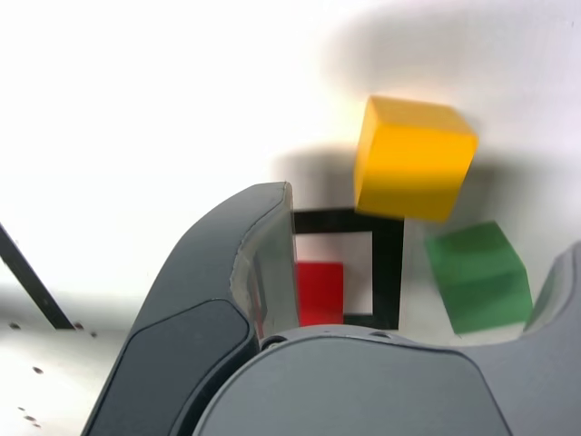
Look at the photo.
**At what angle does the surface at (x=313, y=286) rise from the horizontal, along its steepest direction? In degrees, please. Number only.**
68

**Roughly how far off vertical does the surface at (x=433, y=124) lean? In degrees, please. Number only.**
0

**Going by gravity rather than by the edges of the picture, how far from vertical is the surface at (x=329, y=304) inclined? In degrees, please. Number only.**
42

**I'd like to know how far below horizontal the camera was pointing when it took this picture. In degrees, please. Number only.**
56

